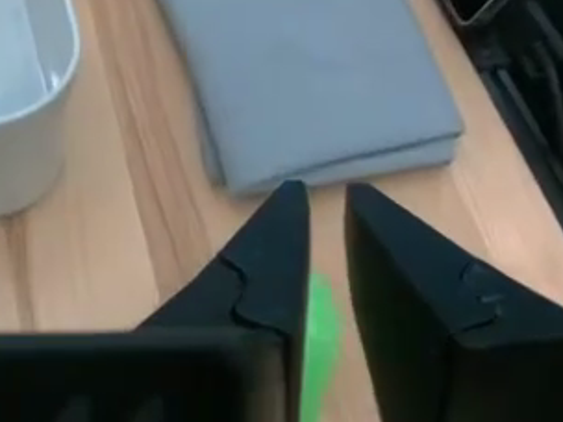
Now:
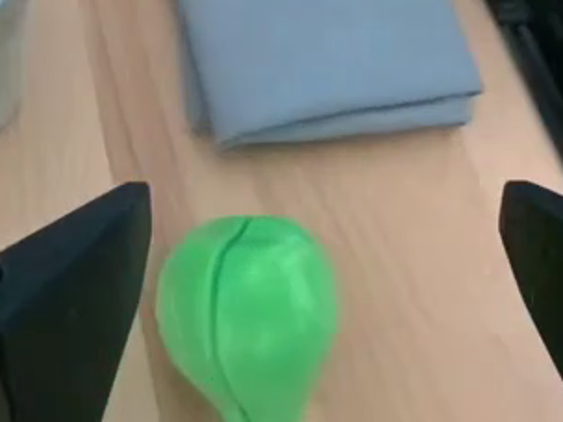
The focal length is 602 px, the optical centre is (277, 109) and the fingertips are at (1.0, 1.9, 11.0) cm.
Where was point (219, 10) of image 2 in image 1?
[228, 79]
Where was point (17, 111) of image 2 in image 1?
[61, 175]
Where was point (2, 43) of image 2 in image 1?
[54, 124]
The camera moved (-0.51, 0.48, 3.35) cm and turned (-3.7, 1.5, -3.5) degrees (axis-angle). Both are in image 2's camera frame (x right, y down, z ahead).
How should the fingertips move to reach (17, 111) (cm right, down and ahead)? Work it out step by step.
In image 1: (61, 175)
Lens distortion: small
Without the rotation = (61, 175) rotated by (3.7, -1.5, 3.5) degrees = (42, 123)
Shift in x = 42 - 17 = 25 px
Pixels from centre = 42 - 277 = -235 px
Depth = (focal length * move right - pixels from centre * move ahead) / shift = (602 * (-0.51) - (-235) * 3.35) / 25 = (-307.02 - (-787.25)) / 25 = 480.23 / 25 = 19.2 cm
Right of the camera = (x - centre x) * depth / focal length = (17 - 277) * 19.2 / 602 = -8.3 cm
Down from the camera = (y - centre y) * depth / focal length = (111 - 109) * 19.2 / 602 = 0.1 cm
From the fingertips = (right, down, depth) - fingertips = (-8.3, 0.1, 19.2) - (1.0, 1.9, 11.0) = (-9.3, -1.8, 8.2) cm
If I closed now, would that point be between the fingertips? no
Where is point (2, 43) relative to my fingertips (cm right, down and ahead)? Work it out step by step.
In image 1: (54, 124)
Lens distortion: small
Without the rotation = (54, 124) rotated by (3.7, -1.5, 3.5) degrees = (36, 71)
Shift in x = 36 - 2 = 34 px
Pixels from centre = 36 - 277 = -241 px
Depth = (focal length * move right - pixels from centre * move ahead) / shift = (602 * (-0.51) - (-241) * 3.35) / 34 = (-307.02 - (-807.35)) / 34 = 500.33 / 34 = 14.7 cm
Right of the camera = (x - centre x) * depth / focal length = (2 - 277) * 14.7 / 602 = -6.7 cm
Down from the camera = (y - centre y) * depth / focal length = (43 - 109) * 14.7 / 602 = -1.6 cm
From the fingertips = (right, down, depth) - fingertips = (-6.7, -1.6, 14.7) - (1.0, 1.9, 11.0) = (-7.7, -3.5, 3.7) cm
If I closed now, would that point be between the fingertips? no
